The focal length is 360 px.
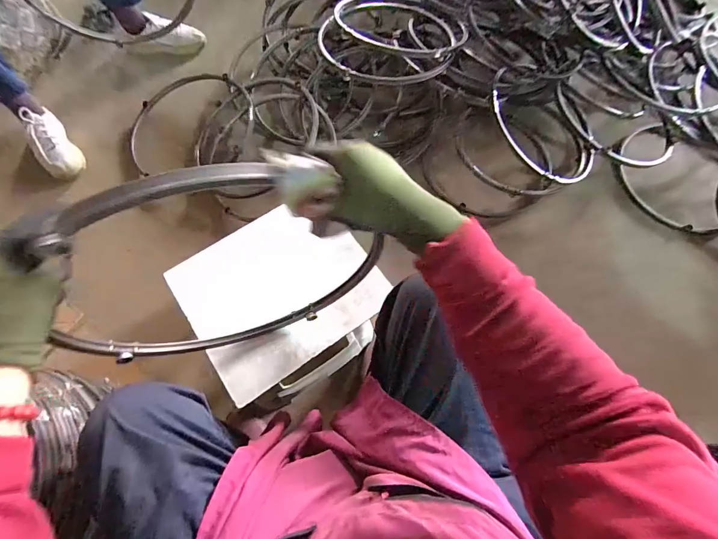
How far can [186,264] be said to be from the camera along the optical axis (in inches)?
26.31

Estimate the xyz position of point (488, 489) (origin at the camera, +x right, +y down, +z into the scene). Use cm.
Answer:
(14.4, 24.6, 39.8)

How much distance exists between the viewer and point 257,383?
57.6 centimetres

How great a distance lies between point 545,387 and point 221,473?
387 mm

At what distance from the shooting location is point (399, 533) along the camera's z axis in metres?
0.308

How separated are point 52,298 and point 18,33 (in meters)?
1.388

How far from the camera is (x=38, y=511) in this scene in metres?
0.245

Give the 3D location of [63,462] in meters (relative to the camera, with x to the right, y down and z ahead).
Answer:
(-0.385, 0.252, 0.466)

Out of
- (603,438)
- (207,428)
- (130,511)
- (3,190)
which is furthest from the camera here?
(3,190)

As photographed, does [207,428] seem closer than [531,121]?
Yes

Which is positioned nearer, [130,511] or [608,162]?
[130,511]

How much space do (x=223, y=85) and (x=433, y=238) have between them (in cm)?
115.8

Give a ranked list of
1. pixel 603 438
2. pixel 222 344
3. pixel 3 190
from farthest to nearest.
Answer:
pixel 3 190 → pixel 222 344 → pixel 603 438

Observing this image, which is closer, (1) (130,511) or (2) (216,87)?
(1) (130,511)

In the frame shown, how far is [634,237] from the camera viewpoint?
1.095 m

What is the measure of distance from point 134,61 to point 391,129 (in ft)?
2.971

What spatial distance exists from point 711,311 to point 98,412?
60.67 inches

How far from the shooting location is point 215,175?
0.894ft

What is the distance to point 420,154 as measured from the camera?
113.3 cm

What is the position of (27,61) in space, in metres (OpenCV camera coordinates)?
(-1.091, -0.684, 1.177)

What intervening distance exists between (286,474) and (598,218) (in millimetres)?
1184

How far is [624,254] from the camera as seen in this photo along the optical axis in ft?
3.733

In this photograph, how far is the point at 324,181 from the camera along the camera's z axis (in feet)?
0.980
